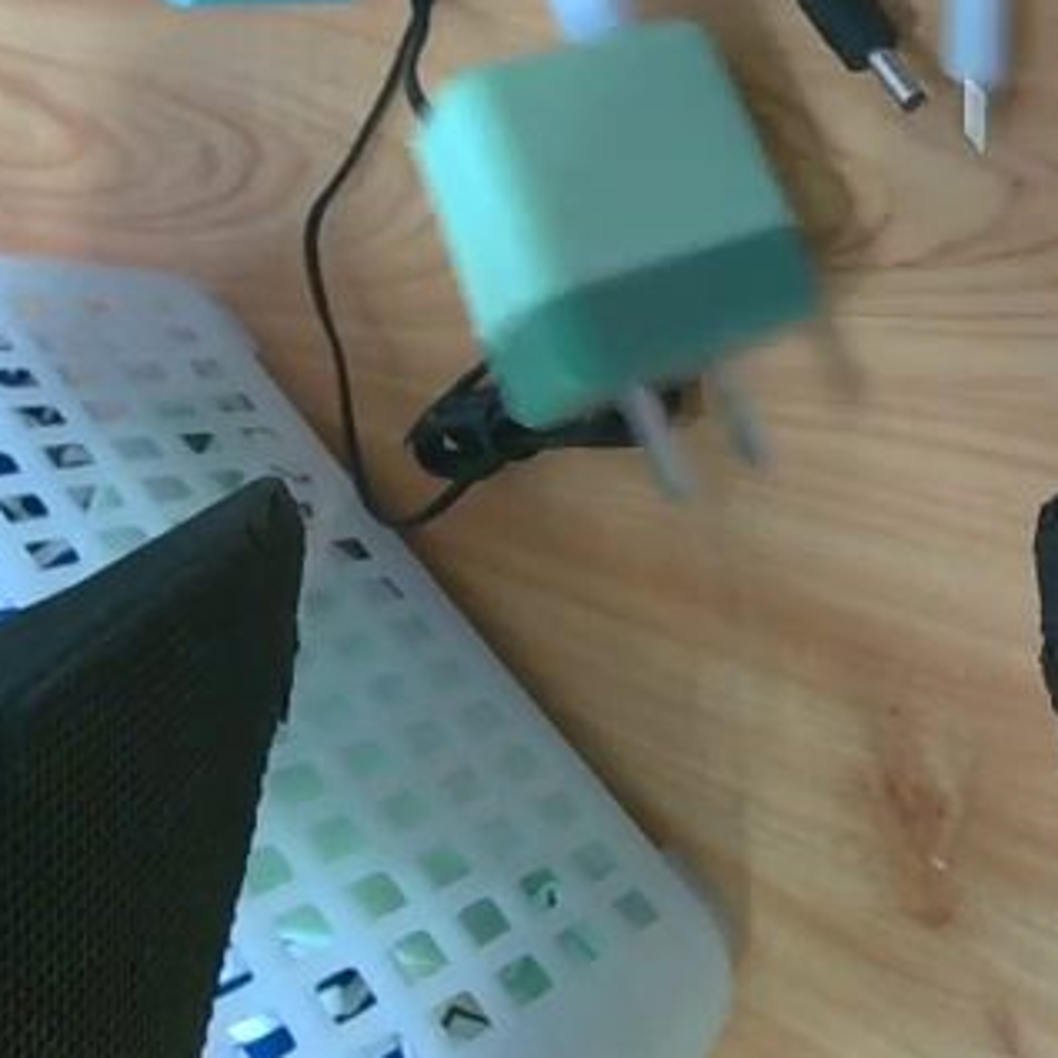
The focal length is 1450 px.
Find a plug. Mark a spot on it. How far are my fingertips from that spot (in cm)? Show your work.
Where the fingertips would meet: pixel (662, 515), depth ≈ 14.9 cm
Plug: pixel (629, 255), depth ≈ 19.0 cm
Ahead = object depth - fingertip depth = 19.0 - 14.9 = 4.1 cm
Right of the fingertips ≈ -0.5 cm
Down from the fingertips ≈ -2.9 cm
Distance = sqrt(ahead^2 + right^2 + down^2) = sqrt(4.1^2 + (-0.5)^2 + (-2.9)^2) = 5.0 cm
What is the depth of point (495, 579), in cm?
27.5
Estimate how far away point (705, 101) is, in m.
0.198
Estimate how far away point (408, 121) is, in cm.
26.3
